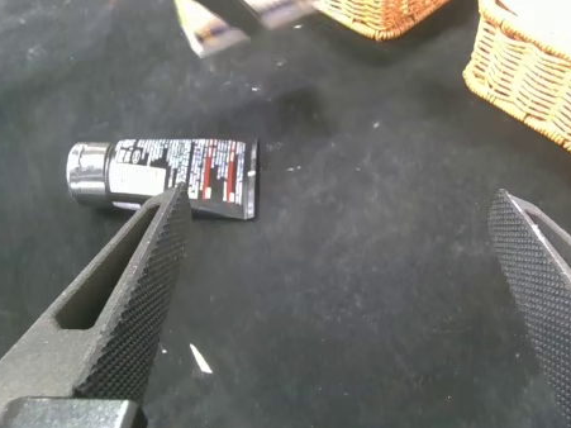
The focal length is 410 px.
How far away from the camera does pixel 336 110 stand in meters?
0.333

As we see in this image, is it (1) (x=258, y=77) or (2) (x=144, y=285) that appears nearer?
(2) (x=144, y=285)

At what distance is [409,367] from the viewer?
220mm

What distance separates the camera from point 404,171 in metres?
0.289

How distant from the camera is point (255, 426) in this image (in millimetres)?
220

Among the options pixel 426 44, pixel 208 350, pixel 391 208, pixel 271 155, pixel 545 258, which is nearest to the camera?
pixel 545 258

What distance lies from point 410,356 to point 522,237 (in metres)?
0.145

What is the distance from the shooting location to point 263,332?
0.810 ft

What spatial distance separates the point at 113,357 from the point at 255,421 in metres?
0.165

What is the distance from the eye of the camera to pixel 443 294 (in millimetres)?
237

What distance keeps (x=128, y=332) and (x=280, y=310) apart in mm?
171

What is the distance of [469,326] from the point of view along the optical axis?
225 mm

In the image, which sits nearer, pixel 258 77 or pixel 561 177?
pixel 561 177

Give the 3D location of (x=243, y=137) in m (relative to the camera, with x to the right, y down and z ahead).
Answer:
(-0.033, -0.062, 0.336)

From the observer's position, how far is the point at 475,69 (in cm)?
30.9

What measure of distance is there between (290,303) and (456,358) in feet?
0.328

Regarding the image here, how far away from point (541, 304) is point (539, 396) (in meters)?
0.151

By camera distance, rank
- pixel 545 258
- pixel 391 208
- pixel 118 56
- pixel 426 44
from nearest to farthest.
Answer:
pixel 545 258 < pixel 391 208 < pixel 426 44 < pixel 118 56

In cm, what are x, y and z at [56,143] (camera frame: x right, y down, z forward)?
(-20.1, -6.2, 37.3)

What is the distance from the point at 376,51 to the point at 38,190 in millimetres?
310

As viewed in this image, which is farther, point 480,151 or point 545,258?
point 480,151

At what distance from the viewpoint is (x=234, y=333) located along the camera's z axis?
250 mm

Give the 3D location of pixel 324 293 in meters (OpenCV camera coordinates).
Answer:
(0.025, 0.049, 0.253)
